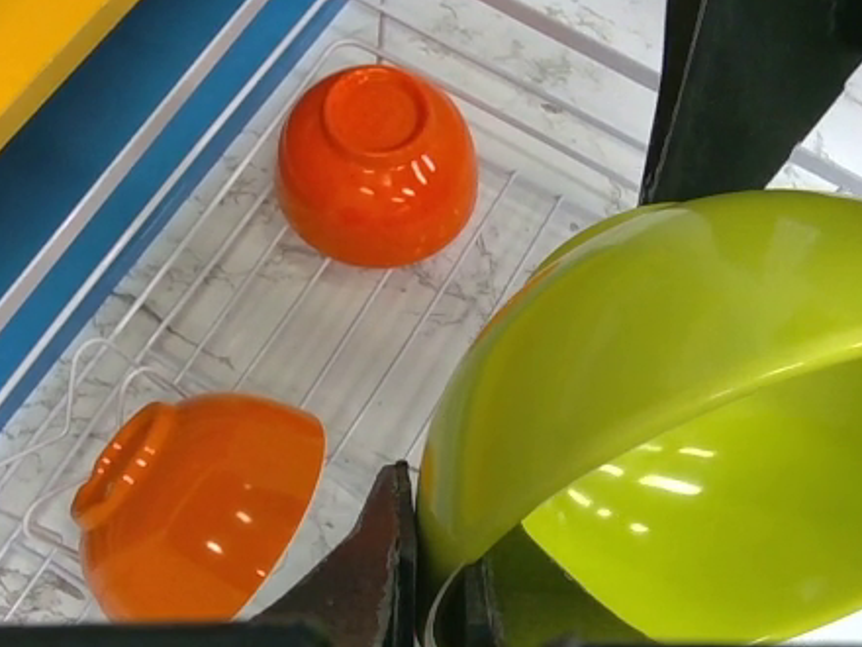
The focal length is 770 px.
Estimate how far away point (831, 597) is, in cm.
15.9
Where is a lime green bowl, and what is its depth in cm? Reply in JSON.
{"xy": [694, 346], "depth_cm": 8.6}
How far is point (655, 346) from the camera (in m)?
0.09
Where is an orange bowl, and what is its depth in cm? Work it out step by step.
Position in the image: (377, 175)
Endpoints: (377, 65), (377, 265)
Size in the image = 265 - 65 = 200 px
Physical size ≈ 9.7 cm
Distance from the camera = focal length * physical size / size in the image = 770 * 9.7 / 200 = 37.3 cm
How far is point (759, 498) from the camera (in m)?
0.16
